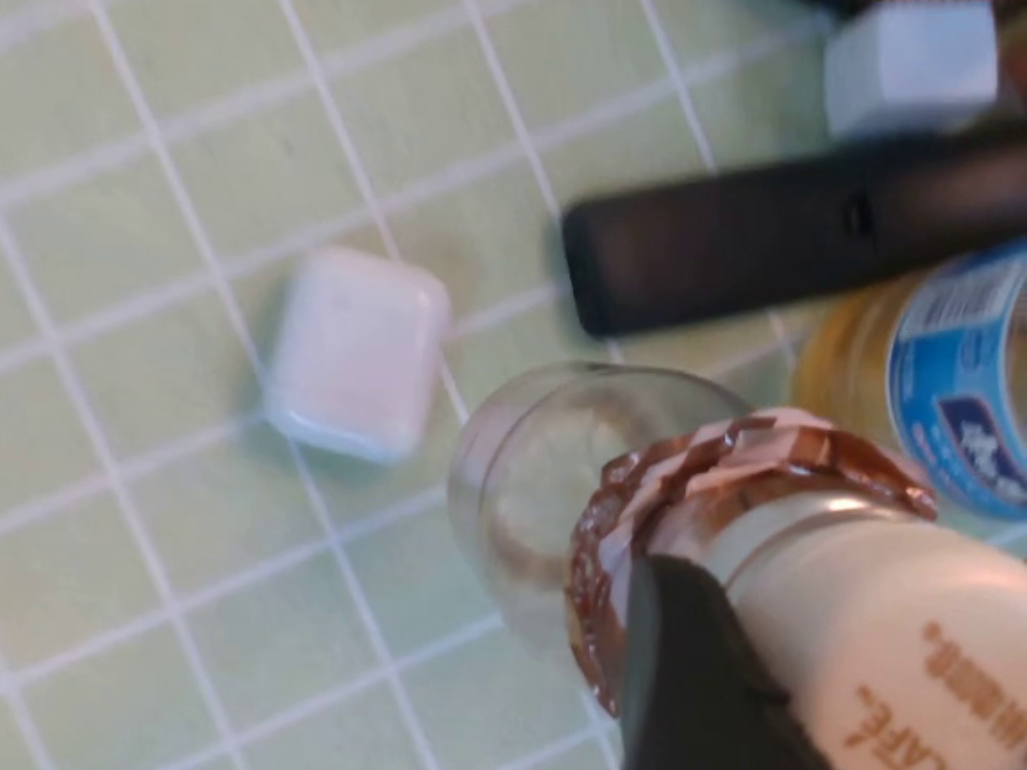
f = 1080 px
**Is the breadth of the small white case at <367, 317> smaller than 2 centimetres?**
no

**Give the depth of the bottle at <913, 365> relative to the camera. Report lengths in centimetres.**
24.3

